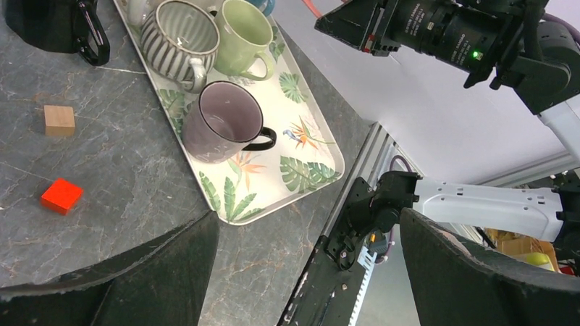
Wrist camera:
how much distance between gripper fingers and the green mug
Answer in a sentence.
The green mug is located 41.0 cm from the end effector's fingertips.
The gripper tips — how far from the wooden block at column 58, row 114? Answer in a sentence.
The wooden block at column 58, row 114 sits 34.1 cm from the gripper's fingertips.
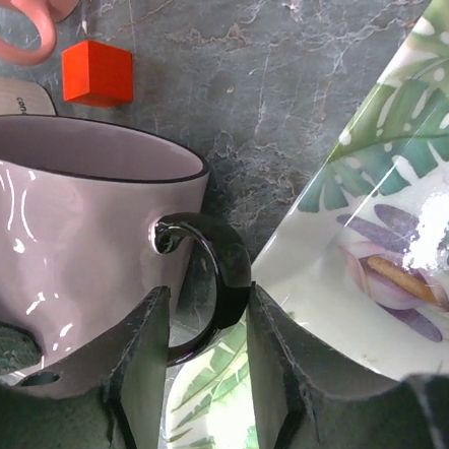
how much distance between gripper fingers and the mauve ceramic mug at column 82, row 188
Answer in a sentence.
The mauve ceramic mug at column 82, row 188 is located 5.3 cm from the end effector's fingertips.
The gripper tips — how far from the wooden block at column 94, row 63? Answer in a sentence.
The wooden block at column 94, row 63 sits 13.1 cm from the gripper's fingertips.
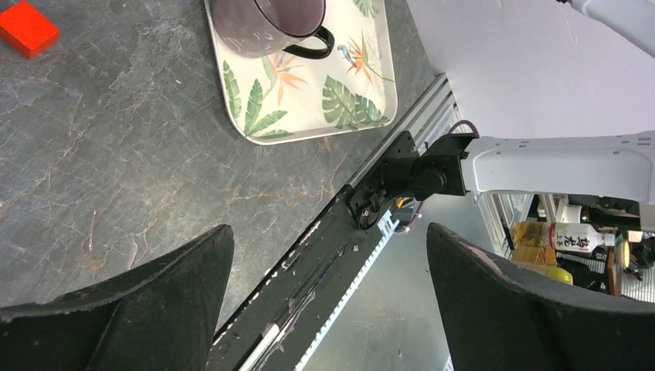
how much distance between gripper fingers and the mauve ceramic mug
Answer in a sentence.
The mauve ceramic mug is located 22.9 cm from the end effector's fingertips.
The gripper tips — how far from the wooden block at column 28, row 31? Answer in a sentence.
The wooden block at column 28, row 31 sits 26.0 cm from the gripper's fingertips.
